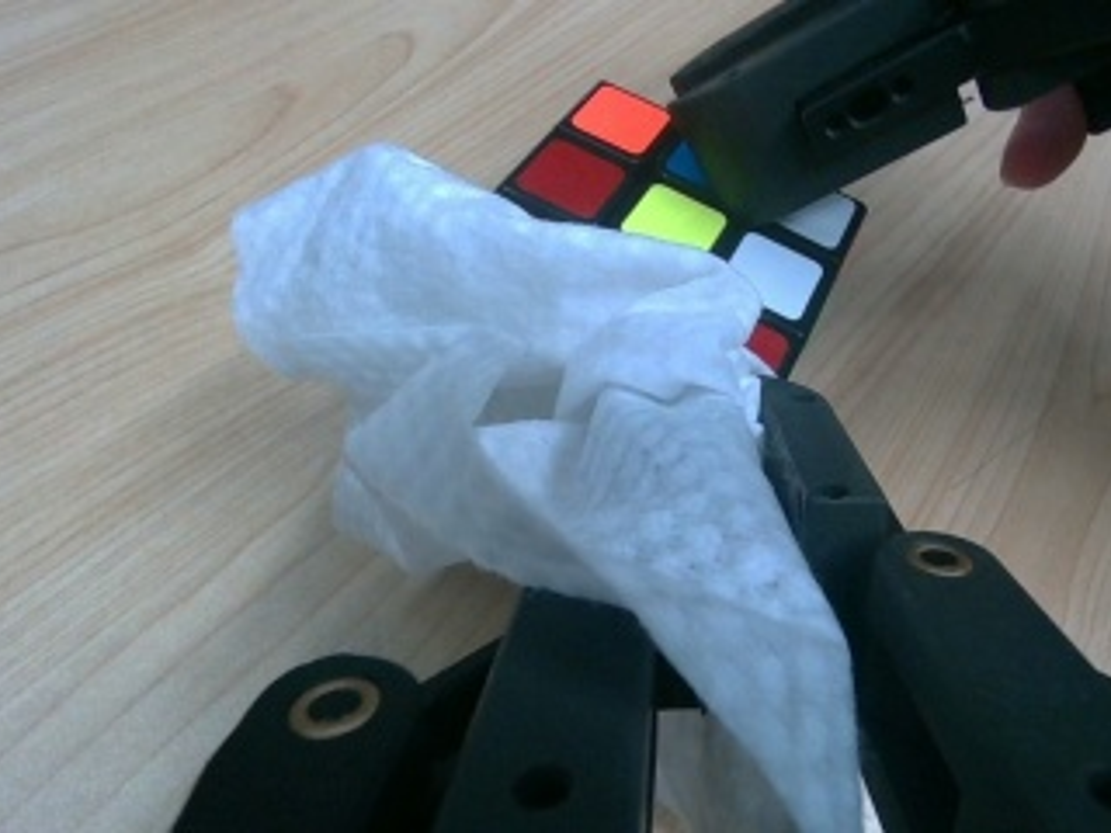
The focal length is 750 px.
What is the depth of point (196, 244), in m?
0.171
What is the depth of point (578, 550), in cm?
6.7
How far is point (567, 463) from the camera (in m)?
0.071
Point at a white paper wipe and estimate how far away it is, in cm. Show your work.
Position in the image: (525, 341)
Endpoints: (512, 577), (719, 260)
Size in the image = sqrt((719 - 512)^2 + (577 - 260)^2) = 379 px
True size: about 4.1 cm
Depth = focal length * true size / size in the image = 750 * 4.1 / 379 = 8.1 cm
